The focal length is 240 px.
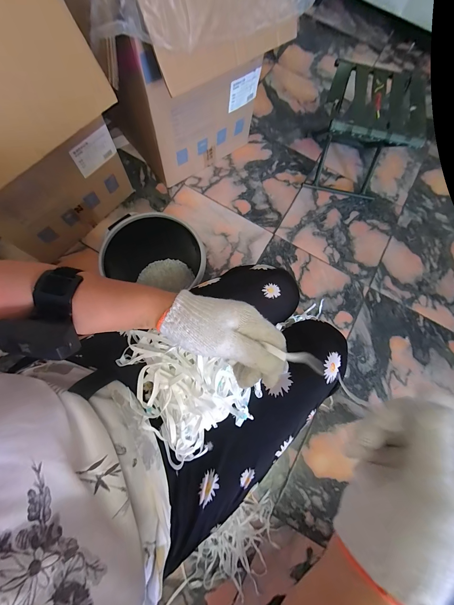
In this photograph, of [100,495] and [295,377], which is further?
[295,377]

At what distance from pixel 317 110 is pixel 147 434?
130.7 cm

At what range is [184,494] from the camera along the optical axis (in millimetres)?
328

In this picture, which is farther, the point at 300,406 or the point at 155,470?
the point at 300,406

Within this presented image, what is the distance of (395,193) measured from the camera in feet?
3.13

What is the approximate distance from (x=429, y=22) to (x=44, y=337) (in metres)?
1.72

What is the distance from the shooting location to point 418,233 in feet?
3.03

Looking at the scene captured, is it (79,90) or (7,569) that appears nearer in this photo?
(7,569)

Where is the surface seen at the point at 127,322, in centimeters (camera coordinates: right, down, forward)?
(-10.4, 2.1, 25.5)

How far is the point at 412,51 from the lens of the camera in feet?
3.63

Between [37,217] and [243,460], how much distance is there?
29.82 inches

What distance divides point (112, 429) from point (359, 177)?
1152 millimetres

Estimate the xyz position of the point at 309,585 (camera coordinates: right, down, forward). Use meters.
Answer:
(0.067, 0.227, 0.196)

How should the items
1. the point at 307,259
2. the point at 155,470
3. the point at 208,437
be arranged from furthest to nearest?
the point at 307,259
the point at 208,437
the point at 155,470

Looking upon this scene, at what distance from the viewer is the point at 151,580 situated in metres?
0.29

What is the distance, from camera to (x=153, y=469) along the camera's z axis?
29.7 cm

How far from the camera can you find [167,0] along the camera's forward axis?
0.45 m

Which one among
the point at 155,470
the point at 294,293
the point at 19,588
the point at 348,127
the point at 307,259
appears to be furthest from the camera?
the point at 307,259

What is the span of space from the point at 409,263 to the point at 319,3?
1.33 m

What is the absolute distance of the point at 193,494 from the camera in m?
0.33

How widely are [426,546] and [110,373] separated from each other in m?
0.36

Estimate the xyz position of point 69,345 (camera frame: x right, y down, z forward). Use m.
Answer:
(-0.148, 0.040, 0.229)

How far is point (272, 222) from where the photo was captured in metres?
0.90
